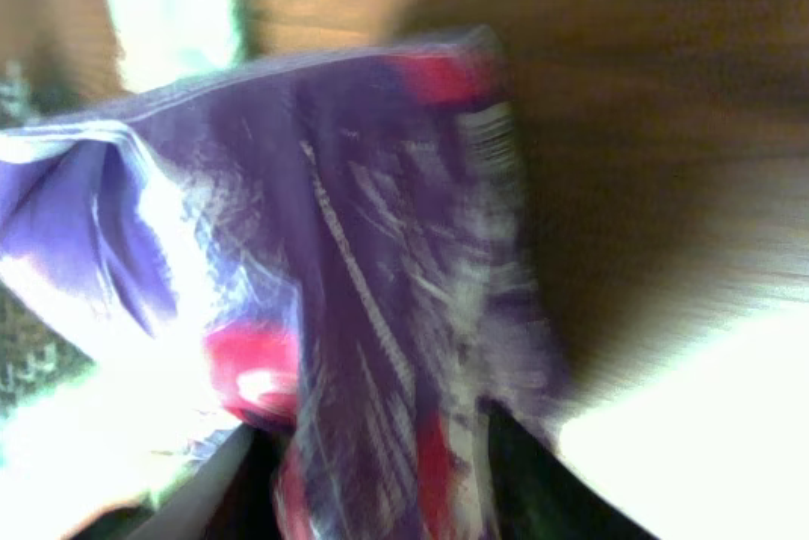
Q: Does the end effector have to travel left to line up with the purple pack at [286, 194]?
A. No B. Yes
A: B
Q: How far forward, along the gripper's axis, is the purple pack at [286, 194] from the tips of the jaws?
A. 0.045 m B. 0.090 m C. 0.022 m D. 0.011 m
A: D
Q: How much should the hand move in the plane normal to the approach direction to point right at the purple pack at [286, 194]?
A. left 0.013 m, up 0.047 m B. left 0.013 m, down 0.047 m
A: A
